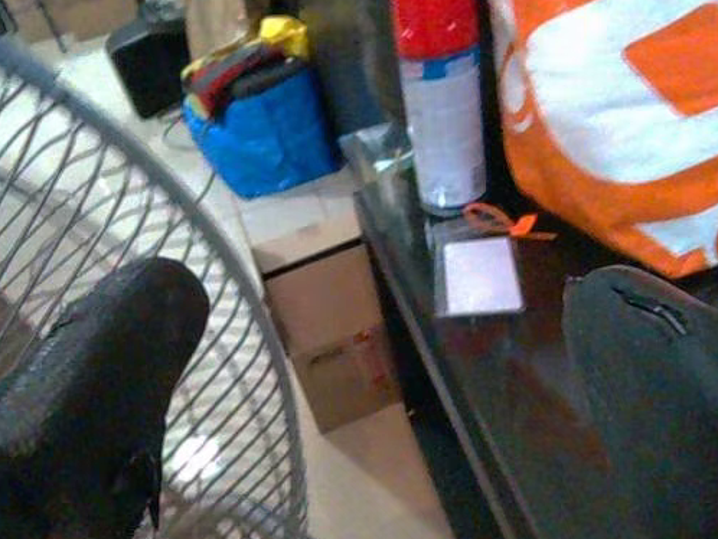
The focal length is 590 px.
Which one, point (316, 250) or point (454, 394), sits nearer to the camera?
point (454, 394)

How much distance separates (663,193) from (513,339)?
129 mm

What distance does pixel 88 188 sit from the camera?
191 millimetres

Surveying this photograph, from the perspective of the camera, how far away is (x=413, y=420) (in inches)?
37.23

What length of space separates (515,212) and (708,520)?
0.42m

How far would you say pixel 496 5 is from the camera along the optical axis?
1.230 ft

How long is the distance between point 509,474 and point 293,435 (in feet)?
0.41

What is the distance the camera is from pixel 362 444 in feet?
3.06

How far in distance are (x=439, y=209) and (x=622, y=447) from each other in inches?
16.70

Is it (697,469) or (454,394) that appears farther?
(454,394)

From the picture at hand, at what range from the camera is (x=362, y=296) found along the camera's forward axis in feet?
2.94

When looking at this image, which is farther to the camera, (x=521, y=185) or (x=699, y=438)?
(x=521, y=185)

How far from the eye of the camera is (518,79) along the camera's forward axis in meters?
0.39

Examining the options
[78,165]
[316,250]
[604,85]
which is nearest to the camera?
[78,165]

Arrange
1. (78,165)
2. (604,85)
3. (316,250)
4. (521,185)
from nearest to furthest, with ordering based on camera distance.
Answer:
(78,165) → (604,85) → (521,185) → (316,250)

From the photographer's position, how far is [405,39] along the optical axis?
16.71 inches

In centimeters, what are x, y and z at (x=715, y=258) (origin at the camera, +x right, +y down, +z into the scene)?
(23.1, -0.7, 38.4)

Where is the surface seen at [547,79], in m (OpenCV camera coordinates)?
(0.115, -0.117, 0.358)

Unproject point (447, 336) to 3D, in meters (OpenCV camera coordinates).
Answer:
(0.060, 0.046, 0.405)

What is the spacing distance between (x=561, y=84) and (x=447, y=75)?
9.9 centimetres

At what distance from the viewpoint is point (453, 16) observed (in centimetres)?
40.1

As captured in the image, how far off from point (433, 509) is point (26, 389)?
87.6 centimetres

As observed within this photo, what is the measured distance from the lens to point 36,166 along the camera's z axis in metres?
0.19
